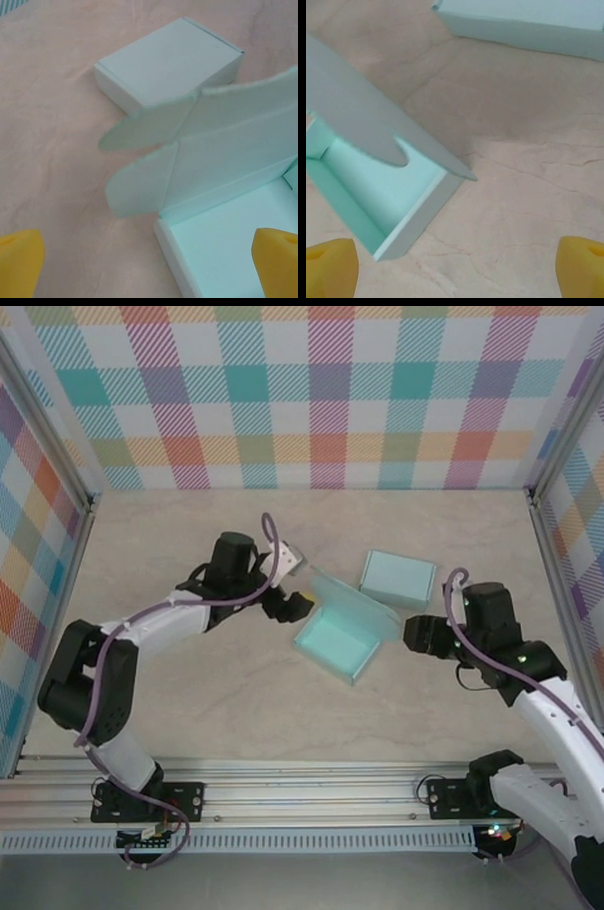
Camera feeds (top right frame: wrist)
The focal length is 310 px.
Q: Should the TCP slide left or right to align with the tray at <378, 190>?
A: Left.
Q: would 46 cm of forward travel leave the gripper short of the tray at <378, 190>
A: No.
